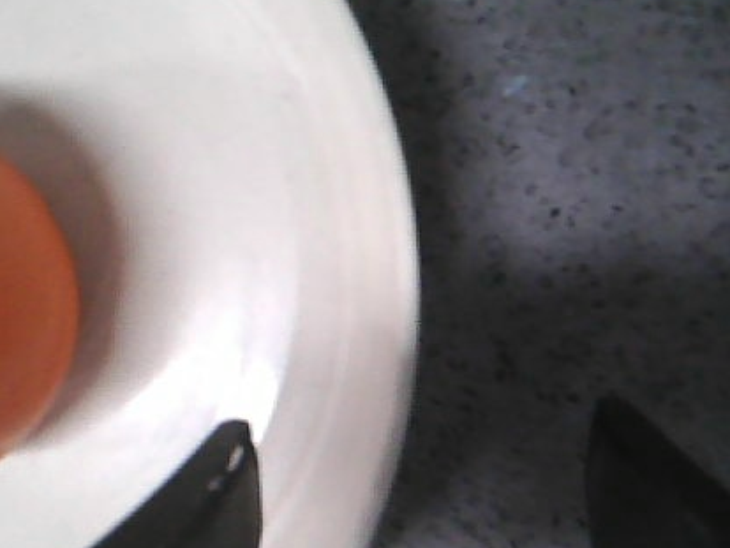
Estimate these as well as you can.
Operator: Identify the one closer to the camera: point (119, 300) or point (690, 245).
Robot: Point (690, 245).
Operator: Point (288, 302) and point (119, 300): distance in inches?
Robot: Approximately 1.5 inches.
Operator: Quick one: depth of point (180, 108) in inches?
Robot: Approximately 7.1 inches.
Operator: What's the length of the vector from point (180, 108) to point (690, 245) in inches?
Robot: Approximately 4.1 inches.
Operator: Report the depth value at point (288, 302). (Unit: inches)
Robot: Approximately 6.9 inches.
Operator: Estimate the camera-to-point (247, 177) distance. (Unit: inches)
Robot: Approximately 7.0 inches.
